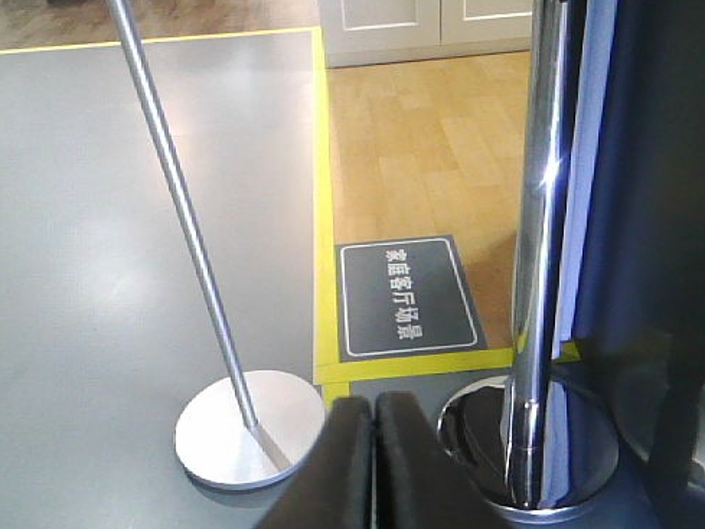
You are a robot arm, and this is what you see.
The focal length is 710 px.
So how far away from us is the spot at pixel x=599, y=502 in this picture?
Maybe 113.3 centimeters.
Depth estimate for the spot at pixel x=534, y=519, please.
109.9 centimeters or so.
What depth would a depth sensor at the camera report for the spot at pixel x=655, y=9?
Its depth is about 92.8 centimeters.
